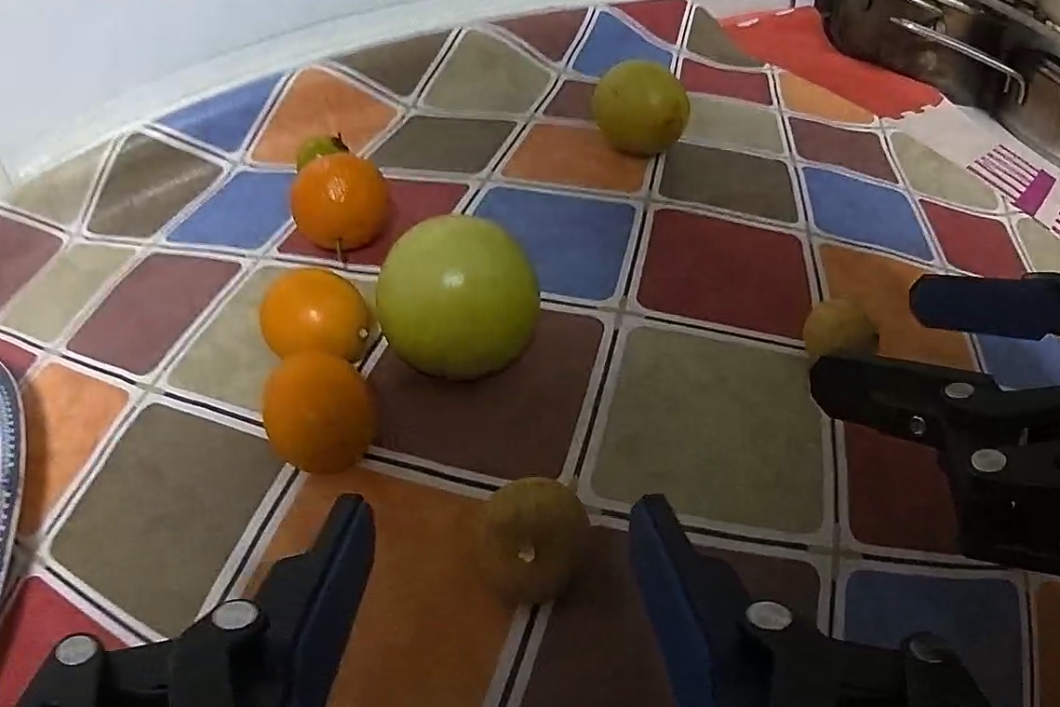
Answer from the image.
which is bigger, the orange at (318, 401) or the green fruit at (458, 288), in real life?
the green fruit

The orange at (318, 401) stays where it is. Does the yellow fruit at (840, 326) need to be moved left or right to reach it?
left

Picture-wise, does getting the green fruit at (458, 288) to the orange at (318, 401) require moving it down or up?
down

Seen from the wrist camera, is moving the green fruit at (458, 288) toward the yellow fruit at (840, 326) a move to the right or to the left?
right

